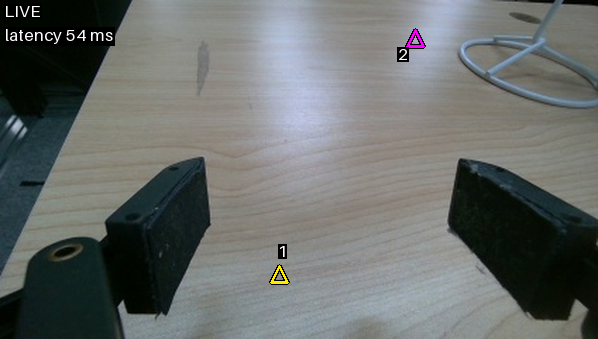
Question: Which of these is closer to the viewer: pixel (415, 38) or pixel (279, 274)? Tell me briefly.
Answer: That's pixel (279, 274).

